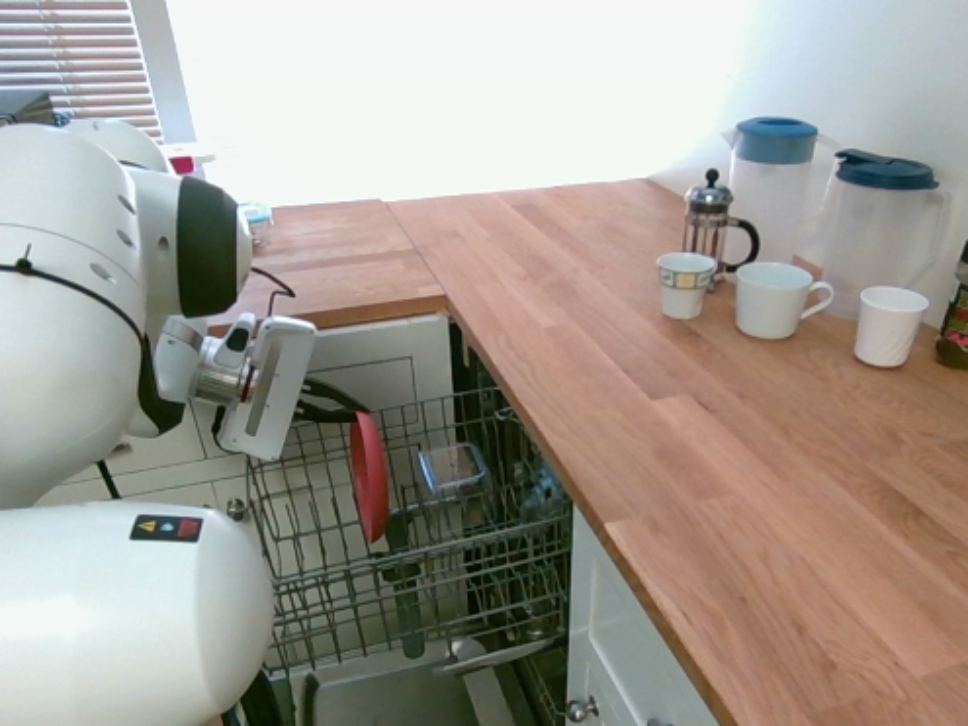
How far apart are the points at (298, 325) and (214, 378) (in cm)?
12.7
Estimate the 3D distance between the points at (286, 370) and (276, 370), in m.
0.013
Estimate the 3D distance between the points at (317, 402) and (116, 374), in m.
0.329
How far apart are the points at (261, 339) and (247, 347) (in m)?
0.020
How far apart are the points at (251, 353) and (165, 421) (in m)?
0.164
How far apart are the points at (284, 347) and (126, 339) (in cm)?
29.2
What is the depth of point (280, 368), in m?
1.027
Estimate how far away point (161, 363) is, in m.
0.871
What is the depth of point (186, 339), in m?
0.896
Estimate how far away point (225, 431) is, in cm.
103.6
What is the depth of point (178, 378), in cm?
88.9
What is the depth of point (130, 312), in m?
0.717
